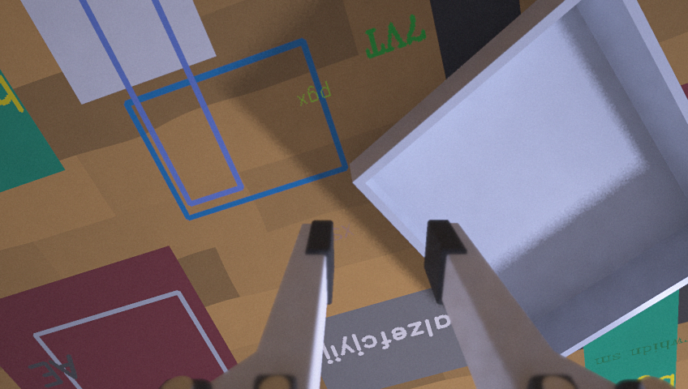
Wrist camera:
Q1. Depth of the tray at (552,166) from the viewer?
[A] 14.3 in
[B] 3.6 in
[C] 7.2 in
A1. [C]

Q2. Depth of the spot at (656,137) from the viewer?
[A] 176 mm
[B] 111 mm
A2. [A]

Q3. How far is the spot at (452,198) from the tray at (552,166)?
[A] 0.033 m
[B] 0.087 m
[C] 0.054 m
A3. [C]

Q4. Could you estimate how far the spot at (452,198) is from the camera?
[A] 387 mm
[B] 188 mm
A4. [B]

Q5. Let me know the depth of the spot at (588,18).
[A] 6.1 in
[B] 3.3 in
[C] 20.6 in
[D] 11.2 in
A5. [A]

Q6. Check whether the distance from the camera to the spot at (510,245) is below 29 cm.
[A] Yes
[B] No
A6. [A]

